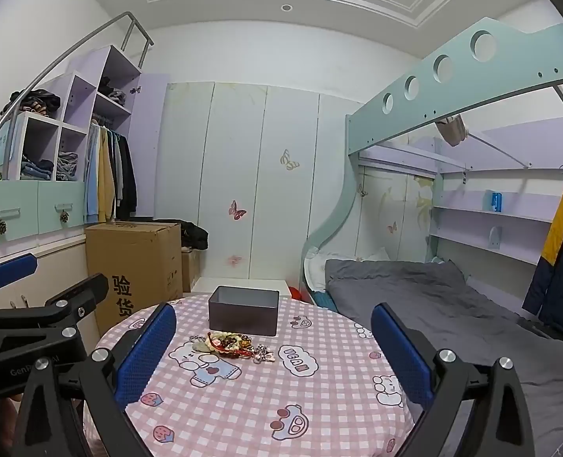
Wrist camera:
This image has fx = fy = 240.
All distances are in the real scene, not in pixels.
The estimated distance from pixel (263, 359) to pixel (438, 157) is 163.6 centimeters.
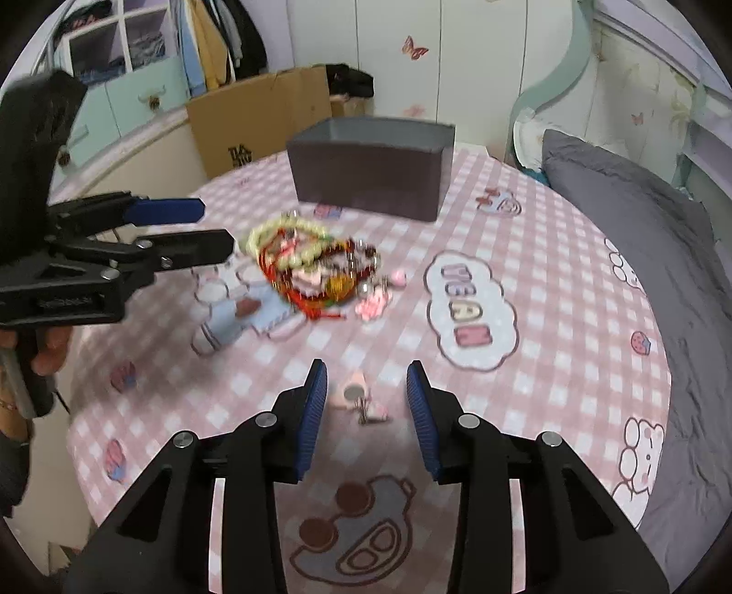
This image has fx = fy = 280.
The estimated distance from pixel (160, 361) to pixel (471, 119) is 148.8 centimeters.
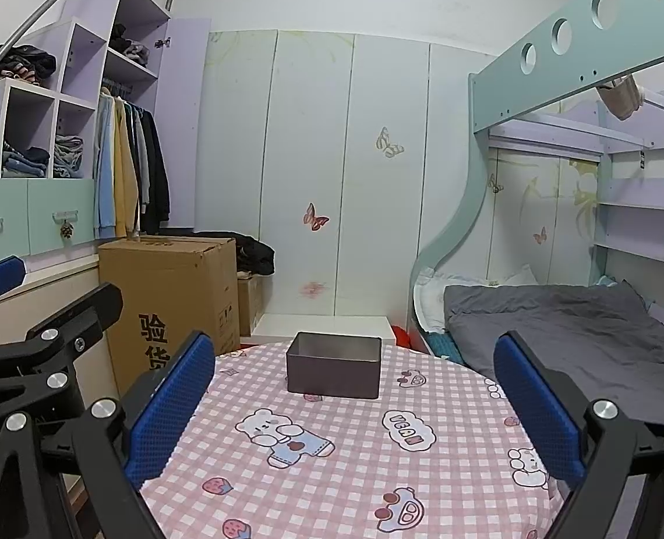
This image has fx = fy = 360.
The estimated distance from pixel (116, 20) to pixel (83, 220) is 112.7 centimeters.
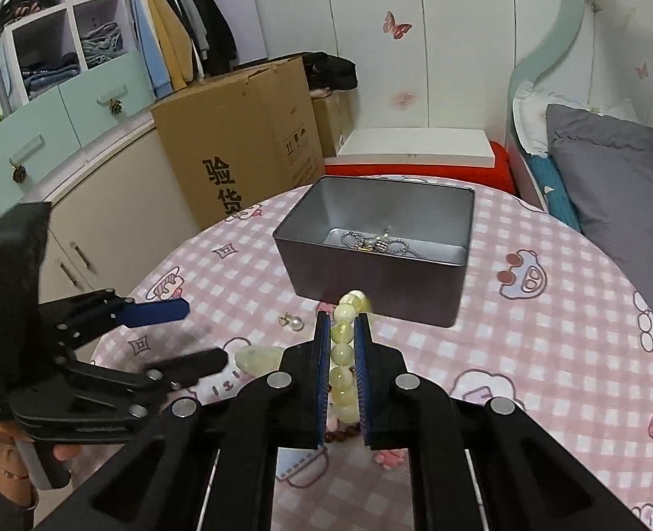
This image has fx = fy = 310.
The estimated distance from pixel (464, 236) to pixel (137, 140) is 100.1 centimeters.
